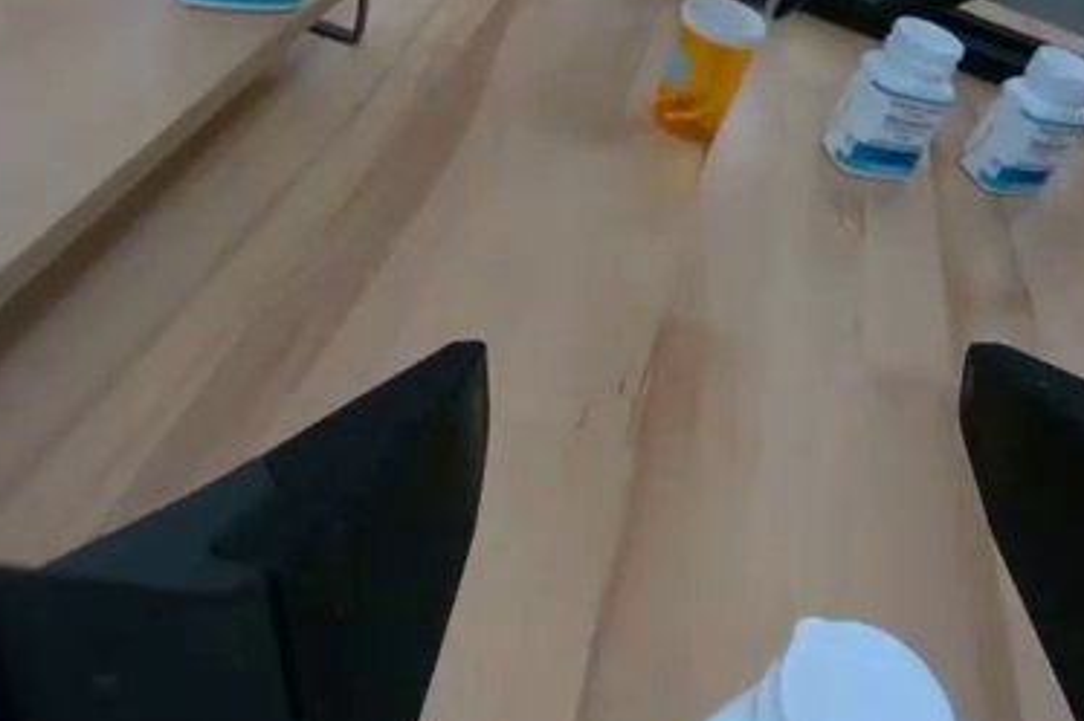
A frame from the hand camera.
If you average the pixel positions of the carried orange bottle @ (723, 27) and the white medicine bottle @ (1039, 120), is the result to the left or right of the carried orange bottle @ (723, 27)?
right
Copying the photo's arrangement of the carried orange bottle @ (723, 27) and the white medicine bottle @ (1039, 120) onto a shelf, which side would the carried orange bottle @ (723, 27) occupy, right or left?
left
